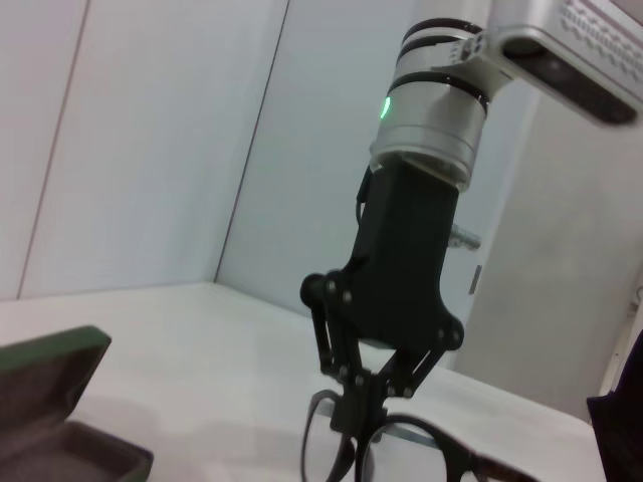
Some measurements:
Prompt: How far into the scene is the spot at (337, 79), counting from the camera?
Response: approximately 0.935 m

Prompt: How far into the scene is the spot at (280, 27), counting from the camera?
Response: approximately 0.961 m

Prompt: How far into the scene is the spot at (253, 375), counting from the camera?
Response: approximately 0.626 m

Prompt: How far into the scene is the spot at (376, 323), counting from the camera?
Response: approximately 0.316 m

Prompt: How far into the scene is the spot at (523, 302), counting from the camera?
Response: approximately 1.789 m

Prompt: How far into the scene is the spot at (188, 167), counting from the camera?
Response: approximately 0.846 m

